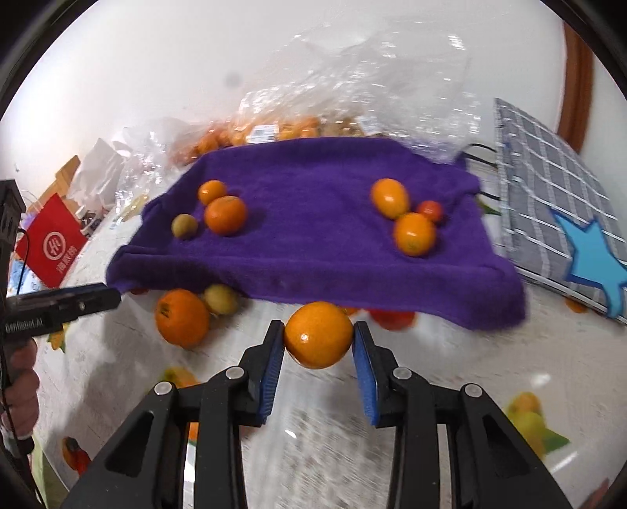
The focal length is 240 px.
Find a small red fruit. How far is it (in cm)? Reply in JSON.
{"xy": [430, 211], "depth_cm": 18.8}
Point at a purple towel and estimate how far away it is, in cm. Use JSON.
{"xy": [314, 235], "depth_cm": 20.9}
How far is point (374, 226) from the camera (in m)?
0.20
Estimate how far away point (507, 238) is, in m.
0.17
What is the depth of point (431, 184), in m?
0.23
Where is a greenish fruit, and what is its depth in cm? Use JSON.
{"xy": [184, 225], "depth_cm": 21.9}
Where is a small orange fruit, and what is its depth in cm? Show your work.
Location: (318, 335)
Edge pixels: (290, 354), (347, 315)
Apparent size = √((347 − 290)² + (354 − 315)²) = 69 px
Physical size ≈ 3.2 cm
Distance from the camera = focal length × physical size / apparent size = 240 × 3.2 / 69 = 11.1 cm
